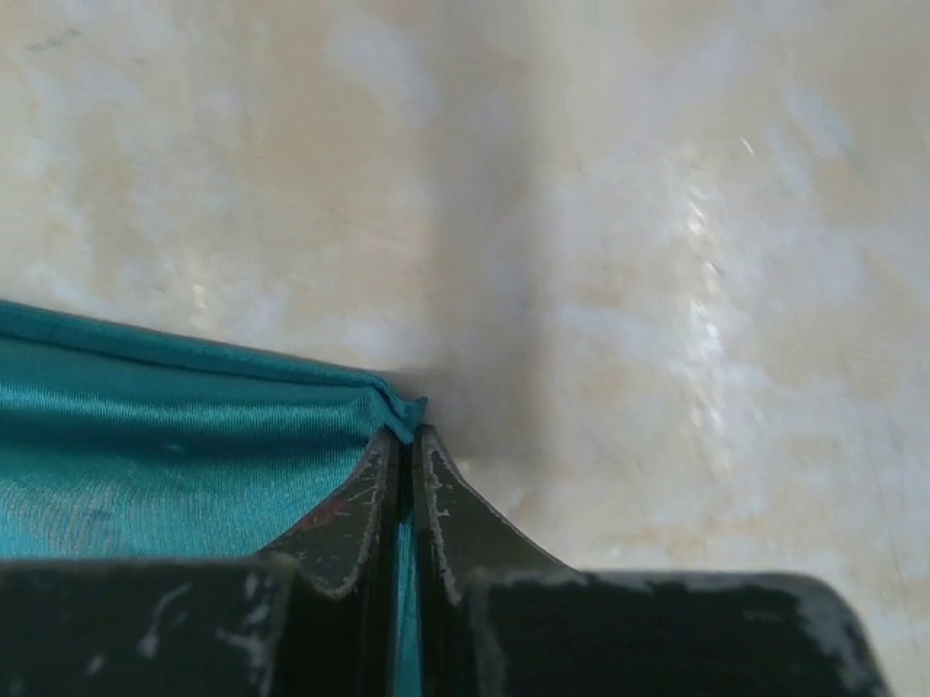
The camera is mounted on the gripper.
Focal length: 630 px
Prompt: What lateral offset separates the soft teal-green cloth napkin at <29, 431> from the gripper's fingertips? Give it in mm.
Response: It comes to 99 millimetres left.

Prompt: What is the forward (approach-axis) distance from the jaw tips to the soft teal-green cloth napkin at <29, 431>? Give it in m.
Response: Roughly 0.009 metres ahead of the tips.

